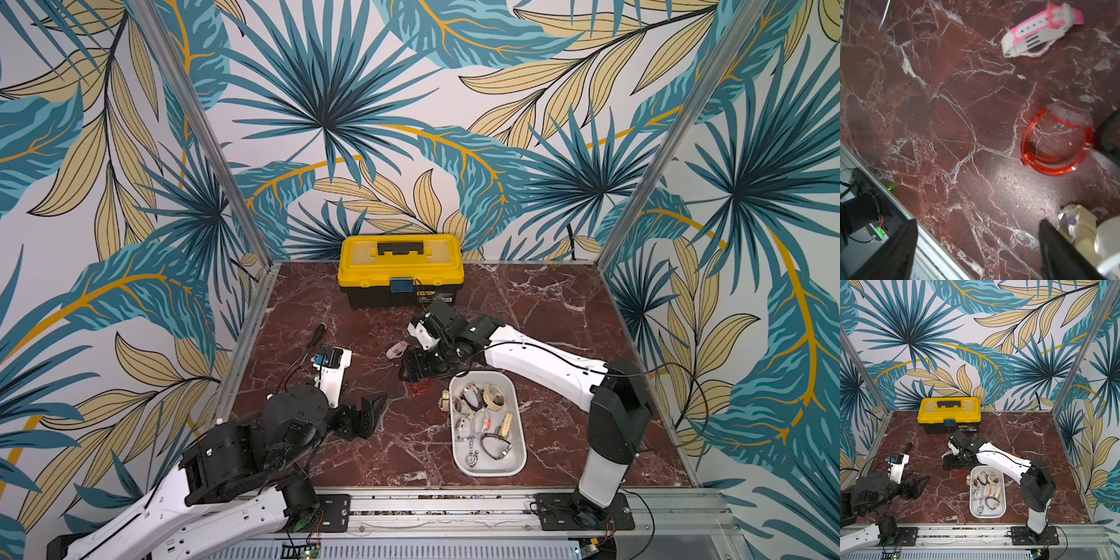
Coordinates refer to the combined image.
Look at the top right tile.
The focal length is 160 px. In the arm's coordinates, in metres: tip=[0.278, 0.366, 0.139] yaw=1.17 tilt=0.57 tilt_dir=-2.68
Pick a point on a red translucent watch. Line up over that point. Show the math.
Red translucent watch: at (1058, 143)
Going straight down, the gripper lands at: (1018, 169)
Gap right in the image ≈ 0.045 m
Gap up in the image ≈ 0.037 m
Image right, in the arm's axes = (cos(yaw), sin(yaw)) = (cos(1.17), sin(1.17)) = (0.390, 0.921)
Image up, in the arm's axes = (-sin(yaw), cos(yaw)) = (-0.921, 0.390)
Move = gap right × image right + gap up × image up = 0.045 × (0.390, 0.921) + 0.037 × (-0.921, 0.390) = (-0.017, 0.056) m
Goal = tip + move = (0.278, 0.366) + (-0.017, 0.056) = (0.261, 0.422) m
Distance to move = √((-0.017)² + 0.056²) = 0.059 m
Lined up to begin with (within 0.02 m)? 0.059 ≥ 0.02, so no
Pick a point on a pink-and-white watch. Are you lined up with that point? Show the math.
Pink-and-white watch: at (1041, 31)
Going straight down, the gripper lands at: (1018, 169)
Gap right in the image ≈ 0.023 m
Gap up in the image ≈ 0.142 m
Image right, in the arm's axes = (cos(yaw), sin(yaw)) = (cos(1.17), sin(1.17)) = (0.390, 0.921)
Image up, in the arm's axes = (-sin(yaw), cos(yaw)) = (-0.921, 0.390)
Move = gap right × image right + gap up × image up = 0.023 × (0.390, 0.921) + 0.142 × (-0.921, 0.390) = (-0.122, 0.077) m
Goal = tip + move = (0.278, 0.366) + (-0.122, 0.077) = (0.156, 0.443) m
Distance to move = √((-0.122)² + 0.077²) = 0.144 m
Lined up (within 0.02 m)? 0.144 ≥ 0.02, so no
